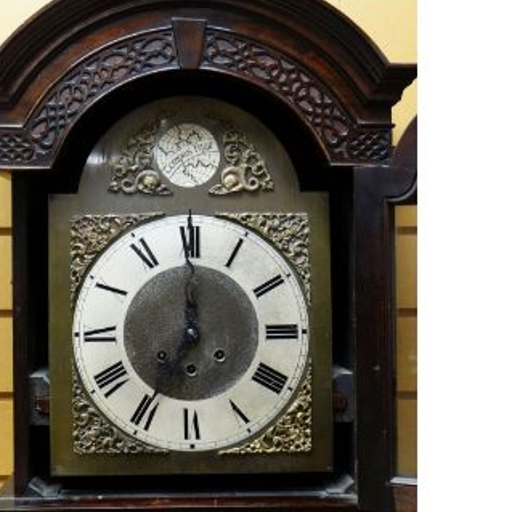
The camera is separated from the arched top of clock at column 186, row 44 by 135 cm.
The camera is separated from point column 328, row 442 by 140 cm.
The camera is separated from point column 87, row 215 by 141 cm.
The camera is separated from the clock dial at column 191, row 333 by 139 cm.
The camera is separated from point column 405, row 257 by 140 cm.
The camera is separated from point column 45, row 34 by 135 cm.
